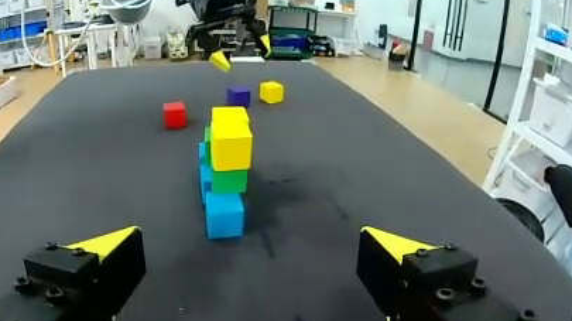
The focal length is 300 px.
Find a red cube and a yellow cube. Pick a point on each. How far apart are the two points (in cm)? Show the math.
Red cube: at (175, 112), depth ≈ 42.1 cm
Yellow cube: at (232, 137), depth ≈ 22.5 cm
Difference in the image plane ≈ 10.7 cm
Depth difference = 42.1 − 22.5 = 19.6 cm
Distance = √(difference in the image plane² + depth difference²) = √(10.7² + 19.6²) = 22.3 cm
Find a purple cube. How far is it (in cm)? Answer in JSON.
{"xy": [239, 95], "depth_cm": 49.6}
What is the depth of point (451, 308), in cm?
4.8
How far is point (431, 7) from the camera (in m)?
3.552
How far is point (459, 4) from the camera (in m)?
3.044
